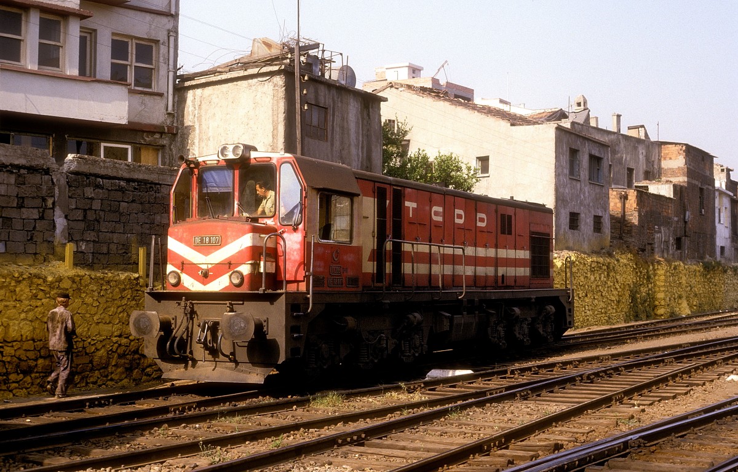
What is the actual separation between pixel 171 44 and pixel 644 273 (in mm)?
23599

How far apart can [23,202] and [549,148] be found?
22808 millimetres

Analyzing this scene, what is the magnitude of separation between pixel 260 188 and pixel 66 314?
3.23 m

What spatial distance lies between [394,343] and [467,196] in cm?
408

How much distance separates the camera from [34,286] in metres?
11.1

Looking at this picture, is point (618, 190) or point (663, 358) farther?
point (618, 190)

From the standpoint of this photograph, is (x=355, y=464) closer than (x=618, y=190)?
Yes

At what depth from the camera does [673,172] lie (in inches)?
1823

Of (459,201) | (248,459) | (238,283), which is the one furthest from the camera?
(459,201)

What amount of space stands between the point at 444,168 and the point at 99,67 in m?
14.1

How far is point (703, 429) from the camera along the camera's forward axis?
27.0 ft

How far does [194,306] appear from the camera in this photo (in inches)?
415

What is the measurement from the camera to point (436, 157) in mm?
30328

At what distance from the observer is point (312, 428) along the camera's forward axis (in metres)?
8.20

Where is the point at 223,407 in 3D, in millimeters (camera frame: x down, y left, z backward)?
(2088, 1767, -9195)

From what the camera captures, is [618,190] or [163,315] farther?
[618,190]

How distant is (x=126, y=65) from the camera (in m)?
20.2

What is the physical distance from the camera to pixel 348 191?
11.3m

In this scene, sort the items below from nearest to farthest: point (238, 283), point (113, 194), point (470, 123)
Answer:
point (238, 283)
point (113, 194)
point (470, 123)

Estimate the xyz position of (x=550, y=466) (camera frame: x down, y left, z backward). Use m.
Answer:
(1.85, -1.45, -6.05)

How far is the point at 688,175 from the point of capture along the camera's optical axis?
4566cm

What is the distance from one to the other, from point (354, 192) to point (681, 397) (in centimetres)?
563

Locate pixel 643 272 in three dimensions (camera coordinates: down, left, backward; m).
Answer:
(1.66, -12.46, -34.34)
